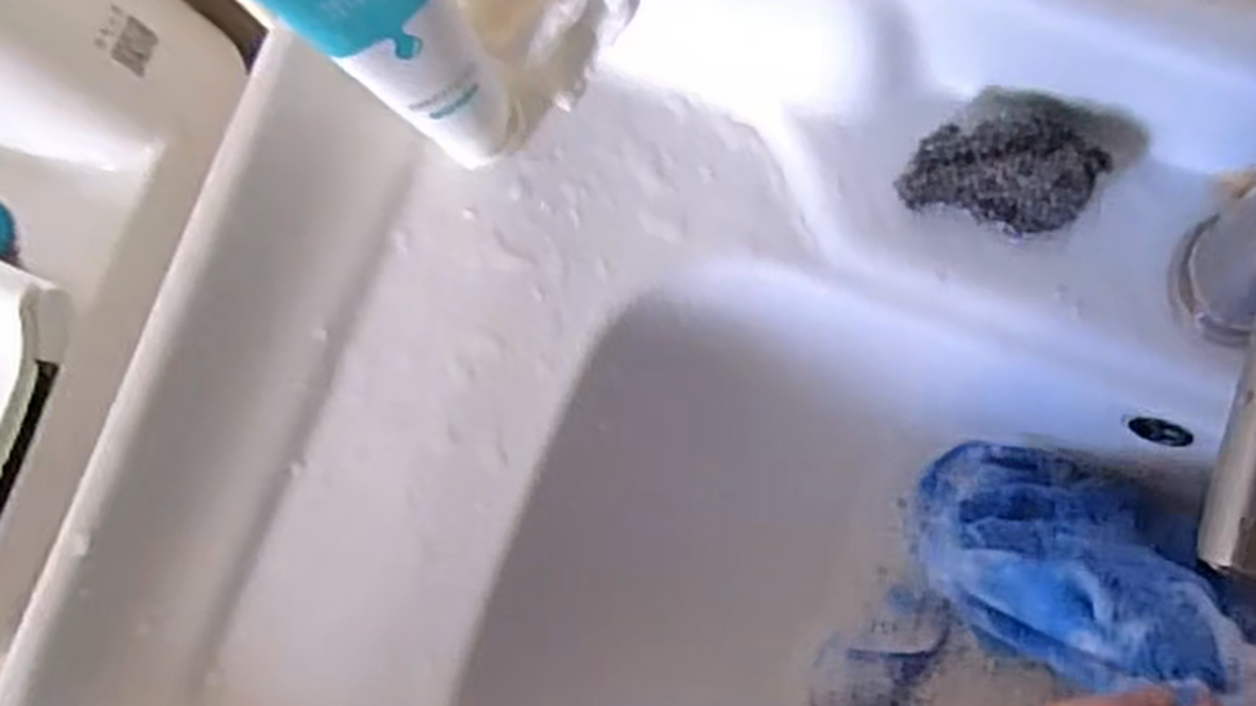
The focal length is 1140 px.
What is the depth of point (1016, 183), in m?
0.435
